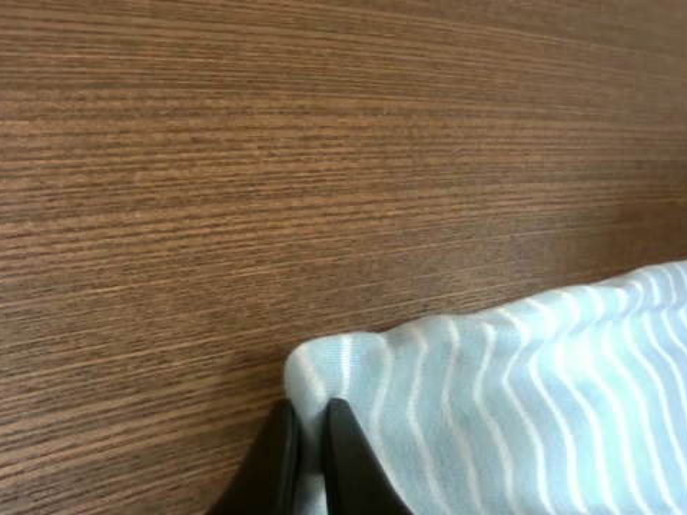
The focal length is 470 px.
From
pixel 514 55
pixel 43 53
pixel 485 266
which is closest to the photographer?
pixel 43 53

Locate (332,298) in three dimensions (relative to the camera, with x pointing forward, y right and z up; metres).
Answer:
(0.117, -0.003, -0.010)

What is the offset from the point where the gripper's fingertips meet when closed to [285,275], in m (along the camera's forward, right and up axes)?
(0.019, -0.008, 0.030)

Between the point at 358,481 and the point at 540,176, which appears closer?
the point at 358,481

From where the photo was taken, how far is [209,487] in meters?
0.091

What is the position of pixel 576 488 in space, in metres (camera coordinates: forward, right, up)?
(0.123, 0.060, -0.060)

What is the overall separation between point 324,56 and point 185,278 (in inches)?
3.37

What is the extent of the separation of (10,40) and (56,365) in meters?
0.081

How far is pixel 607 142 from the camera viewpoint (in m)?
0.188

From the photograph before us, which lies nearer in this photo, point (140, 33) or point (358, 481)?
point (358, 481)

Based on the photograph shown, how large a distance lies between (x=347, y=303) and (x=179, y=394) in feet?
0.148

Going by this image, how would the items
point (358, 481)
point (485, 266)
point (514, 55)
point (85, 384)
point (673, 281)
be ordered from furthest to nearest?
point (514, 55)
point (673, 281)
point (485, 266)
point (85, 384)
point (358, 481)

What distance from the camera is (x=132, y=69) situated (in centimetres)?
11.9

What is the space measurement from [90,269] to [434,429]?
0.087 metres

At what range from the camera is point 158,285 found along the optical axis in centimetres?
10.1

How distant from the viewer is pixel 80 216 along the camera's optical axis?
10.0 cm

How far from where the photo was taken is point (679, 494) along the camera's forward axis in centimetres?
13.5

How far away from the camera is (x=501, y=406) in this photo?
12.2 centimetres

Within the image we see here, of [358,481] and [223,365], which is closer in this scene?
[358,481]

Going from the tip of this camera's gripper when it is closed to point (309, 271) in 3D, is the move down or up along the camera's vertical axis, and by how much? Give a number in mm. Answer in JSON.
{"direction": "up", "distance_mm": 31}

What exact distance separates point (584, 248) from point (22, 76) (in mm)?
172

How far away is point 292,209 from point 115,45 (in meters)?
0.065

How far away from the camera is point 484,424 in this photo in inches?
4.67

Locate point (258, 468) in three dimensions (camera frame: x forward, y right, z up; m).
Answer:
(0.065, -0.012, -0.030)

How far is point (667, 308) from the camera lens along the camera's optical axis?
0.160 meters

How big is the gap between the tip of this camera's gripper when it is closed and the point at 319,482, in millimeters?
14

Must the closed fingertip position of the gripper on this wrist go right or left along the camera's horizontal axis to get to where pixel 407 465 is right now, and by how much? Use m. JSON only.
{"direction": "right", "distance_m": 0.021}
